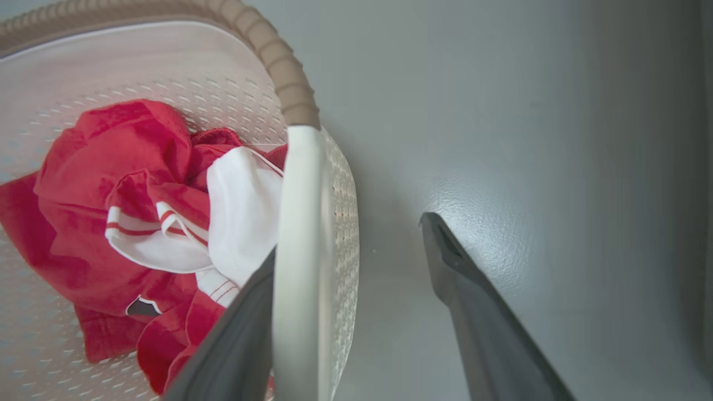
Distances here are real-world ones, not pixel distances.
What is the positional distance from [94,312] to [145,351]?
6.2 centimetres

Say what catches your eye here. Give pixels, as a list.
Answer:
- handle (291, 80)

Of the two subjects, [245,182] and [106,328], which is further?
[106,328]

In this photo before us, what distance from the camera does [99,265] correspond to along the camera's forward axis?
0.641 ft

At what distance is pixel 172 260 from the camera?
164 millimetres

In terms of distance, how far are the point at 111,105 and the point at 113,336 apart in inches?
7.24

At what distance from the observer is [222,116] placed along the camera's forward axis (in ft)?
0.589

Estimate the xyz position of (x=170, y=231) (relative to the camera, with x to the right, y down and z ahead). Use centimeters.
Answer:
(-11.2, 1.9, 16.2)

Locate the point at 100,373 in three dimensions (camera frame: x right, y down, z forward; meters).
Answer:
(-0.205, 0.139, 0.205)

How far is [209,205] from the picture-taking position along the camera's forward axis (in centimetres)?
17.0

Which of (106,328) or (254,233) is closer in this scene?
(254,233)

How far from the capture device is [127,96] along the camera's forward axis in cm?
16.2

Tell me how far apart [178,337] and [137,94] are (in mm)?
173

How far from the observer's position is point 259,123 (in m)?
0.181

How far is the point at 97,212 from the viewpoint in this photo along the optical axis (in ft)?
0.603

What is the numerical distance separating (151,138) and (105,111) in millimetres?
36

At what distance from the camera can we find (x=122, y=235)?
155 mm
